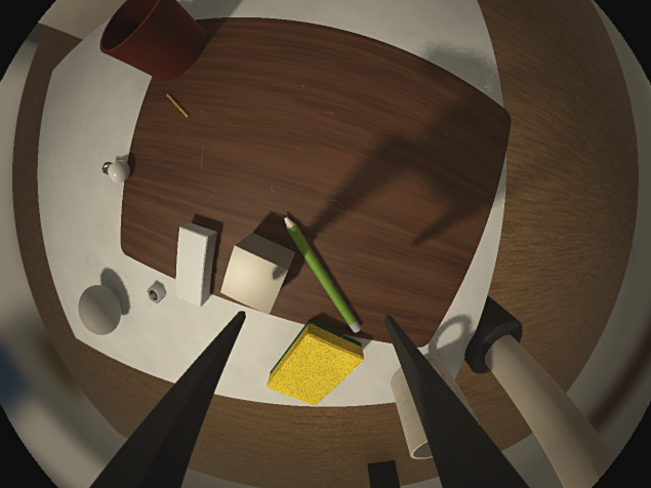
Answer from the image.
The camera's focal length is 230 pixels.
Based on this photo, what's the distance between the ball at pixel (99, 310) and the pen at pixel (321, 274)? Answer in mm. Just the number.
271

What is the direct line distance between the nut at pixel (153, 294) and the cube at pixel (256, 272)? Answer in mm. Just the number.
161

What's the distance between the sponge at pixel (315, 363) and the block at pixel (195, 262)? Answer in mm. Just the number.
144

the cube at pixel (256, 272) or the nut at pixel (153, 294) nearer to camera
cube

